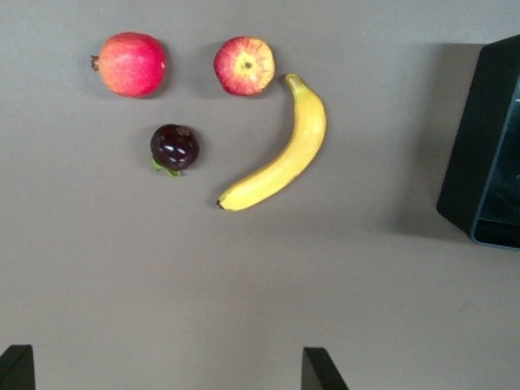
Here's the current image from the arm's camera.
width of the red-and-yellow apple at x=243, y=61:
2.7 inches.
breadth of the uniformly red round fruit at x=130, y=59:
3.0 inches.
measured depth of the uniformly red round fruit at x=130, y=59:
20.2 inches.
